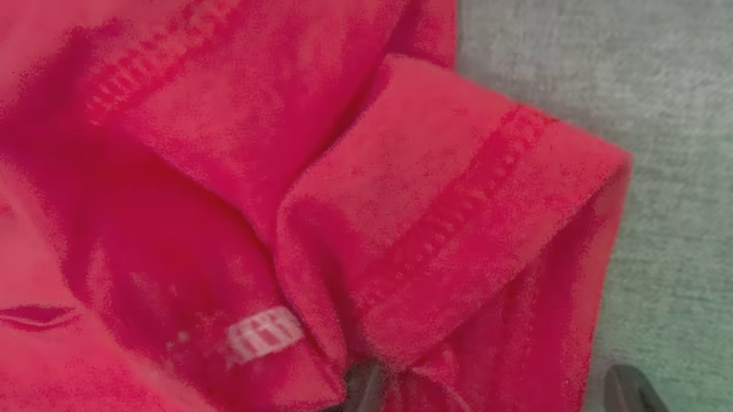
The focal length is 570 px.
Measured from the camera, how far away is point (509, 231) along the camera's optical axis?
8.5 cm

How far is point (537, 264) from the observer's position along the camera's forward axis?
0.301ft

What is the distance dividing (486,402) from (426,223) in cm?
3.5

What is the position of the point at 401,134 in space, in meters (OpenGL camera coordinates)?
(0.005, 0.011, -0.088)

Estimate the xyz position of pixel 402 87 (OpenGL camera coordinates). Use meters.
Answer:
(0.006, 0.018, -0.089)

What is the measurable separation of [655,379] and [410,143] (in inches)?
2.25

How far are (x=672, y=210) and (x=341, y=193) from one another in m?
0.05

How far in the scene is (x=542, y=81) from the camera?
94 millimetres

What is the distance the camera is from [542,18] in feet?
0.31

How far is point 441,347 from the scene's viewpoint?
0.10 meters

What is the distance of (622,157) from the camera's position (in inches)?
3.21

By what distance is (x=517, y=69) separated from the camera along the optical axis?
95 mm

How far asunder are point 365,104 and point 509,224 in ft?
0.10

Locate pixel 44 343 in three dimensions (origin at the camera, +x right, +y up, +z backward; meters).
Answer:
(-0.077, -0.034, -0.151)

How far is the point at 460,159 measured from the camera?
86mm

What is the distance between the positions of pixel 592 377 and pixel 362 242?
0.05 metres

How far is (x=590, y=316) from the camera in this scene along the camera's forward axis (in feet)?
0.29

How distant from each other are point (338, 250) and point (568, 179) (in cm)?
3.8
